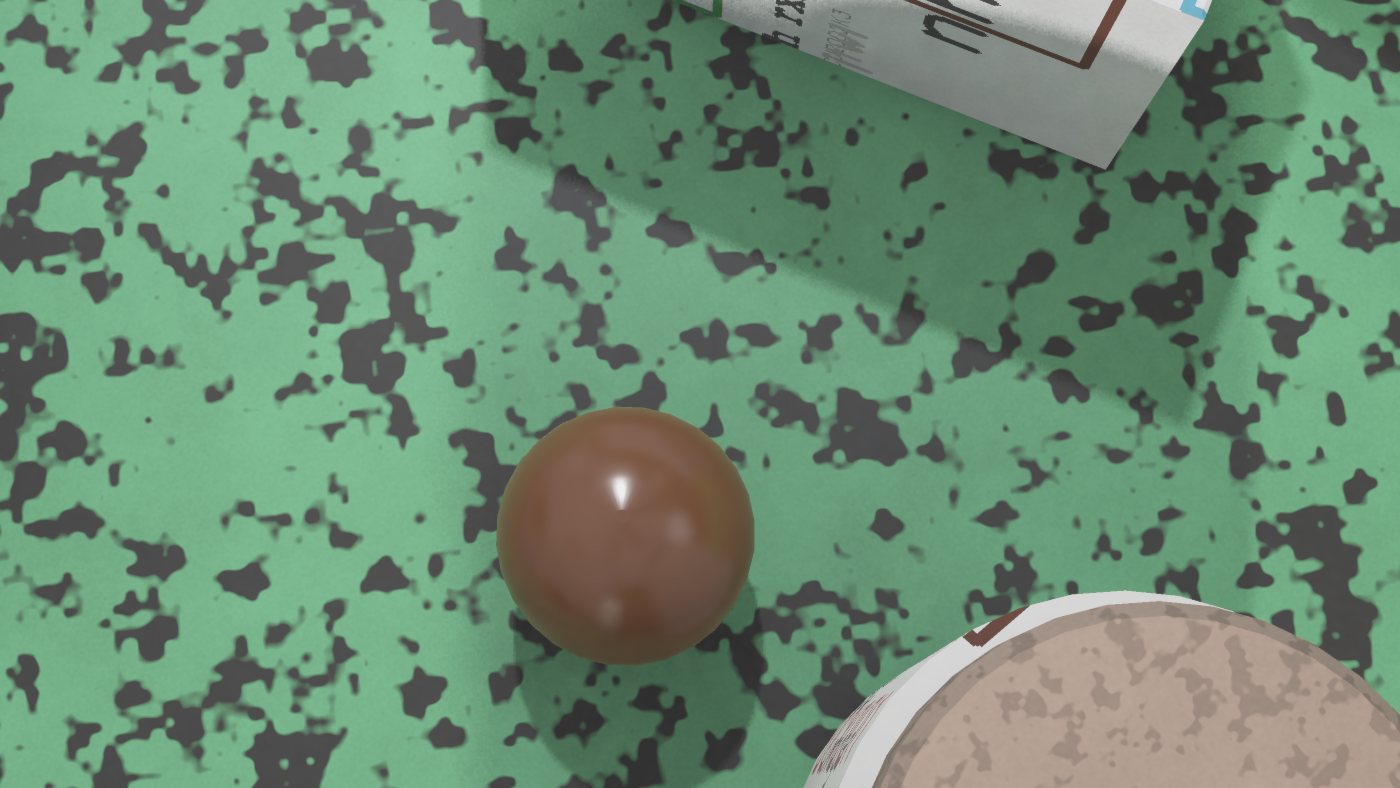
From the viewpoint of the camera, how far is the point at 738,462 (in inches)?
13.52

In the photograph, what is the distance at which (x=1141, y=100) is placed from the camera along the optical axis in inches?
12.64

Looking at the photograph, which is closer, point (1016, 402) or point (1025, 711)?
point (1025, 711)

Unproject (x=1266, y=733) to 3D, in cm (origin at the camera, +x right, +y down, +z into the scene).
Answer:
(6.7, 4.0, 22.8)

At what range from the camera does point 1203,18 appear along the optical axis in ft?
0.942

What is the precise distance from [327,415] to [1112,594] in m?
0.154

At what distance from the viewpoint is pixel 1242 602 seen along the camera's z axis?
13.34 inches

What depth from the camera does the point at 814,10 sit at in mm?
340

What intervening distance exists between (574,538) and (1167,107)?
0.144 m

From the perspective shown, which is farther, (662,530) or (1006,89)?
(1006,89)

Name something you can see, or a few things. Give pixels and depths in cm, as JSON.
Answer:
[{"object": "ball", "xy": [625, 536], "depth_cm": 29.7}]

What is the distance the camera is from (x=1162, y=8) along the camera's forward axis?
0.947 ft

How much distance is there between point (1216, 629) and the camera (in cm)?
23.1

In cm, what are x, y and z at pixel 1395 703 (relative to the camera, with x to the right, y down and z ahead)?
(12.1, 5.4, 33.5)

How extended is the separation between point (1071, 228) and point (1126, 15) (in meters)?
0.064

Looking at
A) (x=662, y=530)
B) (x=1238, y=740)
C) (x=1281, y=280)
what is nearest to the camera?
(x=1238, y=740)

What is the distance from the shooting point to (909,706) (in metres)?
0.246
